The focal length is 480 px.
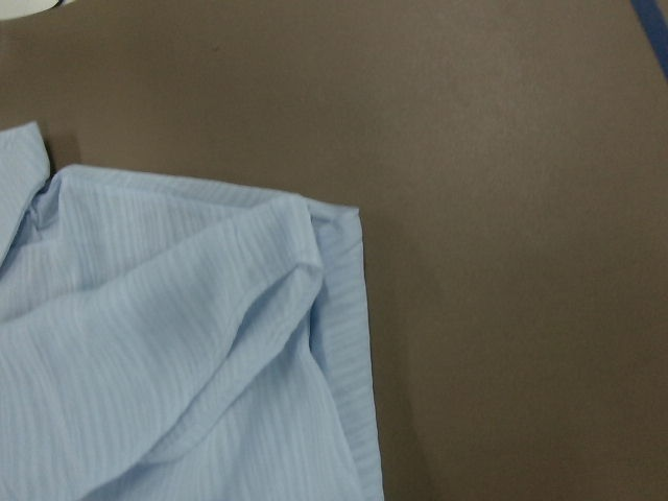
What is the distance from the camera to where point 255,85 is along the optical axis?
27.3cm

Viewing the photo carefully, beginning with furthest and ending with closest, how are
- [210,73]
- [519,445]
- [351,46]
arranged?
[210,73] > [351,46] > [519,445]

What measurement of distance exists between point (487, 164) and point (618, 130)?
0.191ft

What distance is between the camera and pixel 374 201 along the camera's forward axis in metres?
0.240

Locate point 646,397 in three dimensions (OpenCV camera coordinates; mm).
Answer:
(125, 60, 194)

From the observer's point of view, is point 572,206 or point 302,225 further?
point 302,225

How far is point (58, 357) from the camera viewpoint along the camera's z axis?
265 mm

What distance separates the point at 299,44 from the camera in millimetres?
272

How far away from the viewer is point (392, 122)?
0.809ft

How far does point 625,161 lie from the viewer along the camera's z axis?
0.214 metres

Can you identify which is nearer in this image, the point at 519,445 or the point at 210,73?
the point at 519,445

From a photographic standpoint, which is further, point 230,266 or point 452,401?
point 230,266

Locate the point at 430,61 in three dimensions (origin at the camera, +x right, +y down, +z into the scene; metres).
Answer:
(0.049, -0.097, 0.249)

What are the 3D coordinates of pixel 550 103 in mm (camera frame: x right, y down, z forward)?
(102, -69, 228)

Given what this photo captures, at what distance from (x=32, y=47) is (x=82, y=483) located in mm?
275

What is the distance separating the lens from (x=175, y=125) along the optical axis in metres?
0.281

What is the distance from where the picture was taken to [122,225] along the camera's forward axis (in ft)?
0.895

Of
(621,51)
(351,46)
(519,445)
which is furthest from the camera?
(351,46)

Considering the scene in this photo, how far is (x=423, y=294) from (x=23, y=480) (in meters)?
0.231

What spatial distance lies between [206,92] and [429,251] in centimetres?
16.0

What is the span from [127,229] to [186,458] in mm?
127

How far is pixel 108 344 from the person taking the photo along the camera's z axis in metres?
0.259

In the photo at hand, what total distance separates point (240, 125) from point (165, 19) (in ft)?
0.313
